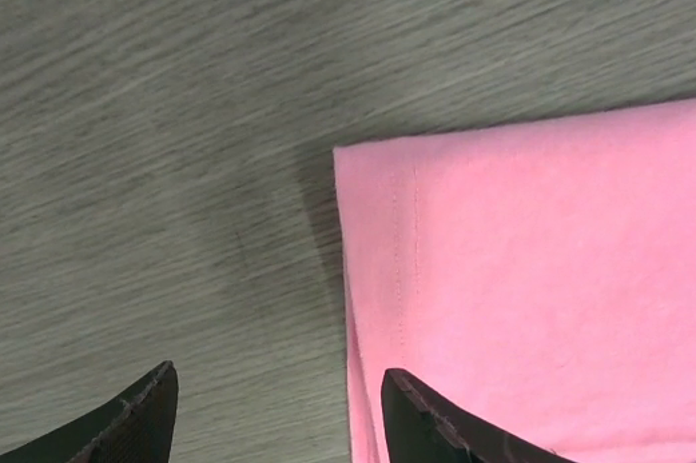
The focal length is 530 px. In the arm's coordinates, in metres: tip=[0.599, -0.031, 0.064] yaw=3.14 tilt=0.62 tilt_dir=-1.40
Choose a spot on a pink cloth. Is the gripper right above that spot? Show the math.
Pink cloth: at (532, 266)
Going straight down, the gripper lands at: (298, 330)
Gap right in the image ≈ 0.077 m
Gap up in the image ≈ 0.026 m
Image right, in the arm's axes = (cos(yaw), sin(yaw)) = (cos(3.14), sin(3.14)) = (-1.000, 0.002)
Image up, in the arm's axes = (-sin(yaw), cos(yaw)) = (-0.002, -1.000)
Move = gap right · image right + gap up · image up = 0.077 · (-1.000, 0.002) + 0.026 · (-0.002, -1.000) = (-0.077, -0.026) m
Target = tip + move = (0.599, -0.031) + (-0.077, -0.026) = (0.522, -0.057) m
Length of the move = √((-0.077)² + (-0.026)²) = 0.081 m
Lined up (within 0.02 m)? 0.081 ≥ 0.02, so no
